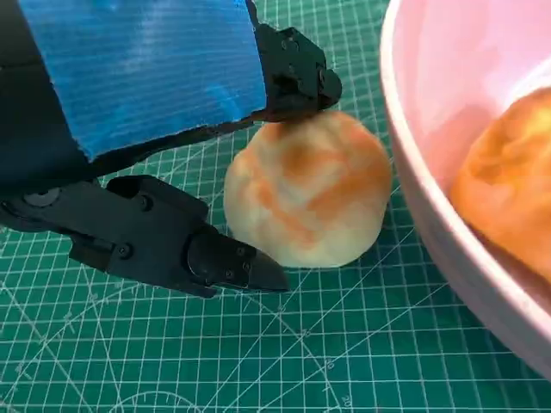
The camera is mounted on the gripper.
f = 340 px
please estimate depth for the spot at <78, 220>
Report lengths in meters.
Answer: Approx. 0.071 meters.
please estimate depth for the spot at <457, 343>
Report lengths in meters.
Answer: Approx. 0.141 meters.
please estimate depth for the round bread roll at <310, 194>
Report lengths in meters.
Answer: Approx. 0.137 meters.
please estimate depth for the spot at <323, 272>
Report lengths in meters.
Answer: Approx. 0.167 meters.
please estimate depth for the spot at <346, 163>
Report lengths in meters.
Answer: Approx. 0.138 meters.
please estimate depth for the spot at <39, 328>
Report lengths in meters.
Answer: Approx. 0.181 meters.
